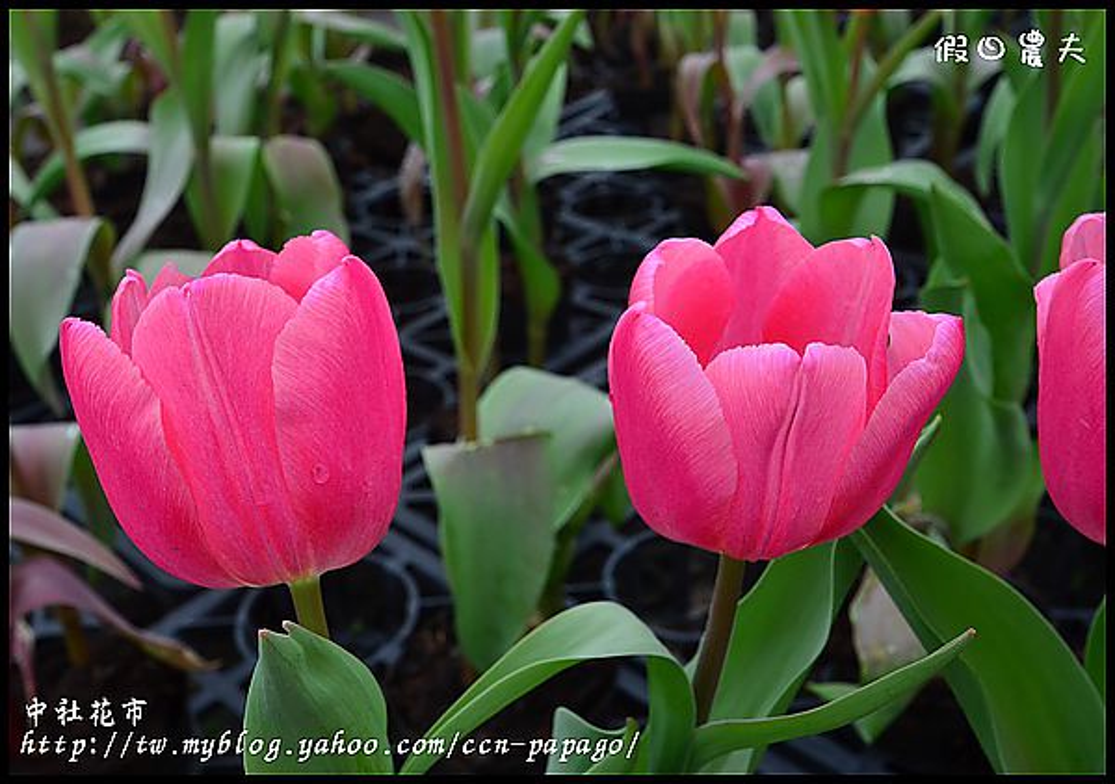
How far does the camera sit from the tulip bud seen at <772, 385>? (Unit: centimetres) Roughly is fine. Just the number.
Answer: 36
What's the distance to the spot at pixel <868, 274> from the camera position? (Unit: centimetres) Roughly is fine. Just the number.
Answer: 37
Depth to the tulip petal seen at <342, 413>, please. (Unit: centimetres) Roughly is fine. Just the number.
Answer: 36
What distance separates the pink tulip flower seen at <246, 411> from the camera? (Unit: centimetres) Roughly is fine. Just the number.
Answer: 36
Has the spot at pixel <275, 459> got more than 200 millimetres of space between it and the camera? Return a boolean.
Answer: true
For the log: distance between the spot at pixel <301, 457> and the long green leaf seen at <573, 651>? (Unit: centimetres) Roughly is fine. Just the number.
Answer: 7
